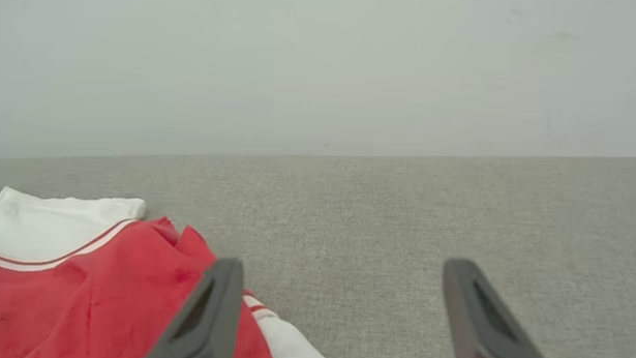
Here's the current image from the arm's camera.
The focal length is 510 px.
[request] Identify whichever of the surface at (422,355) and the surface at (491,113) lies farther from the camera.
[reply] the surface at (491,113)
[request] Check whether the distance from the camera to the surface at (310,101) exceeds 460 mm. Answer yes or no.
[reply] yes
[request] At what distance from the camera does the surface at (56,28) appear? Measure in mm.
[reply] about 651 mm
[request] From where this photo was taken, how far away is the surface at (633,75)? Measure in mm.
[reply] about 560 mm
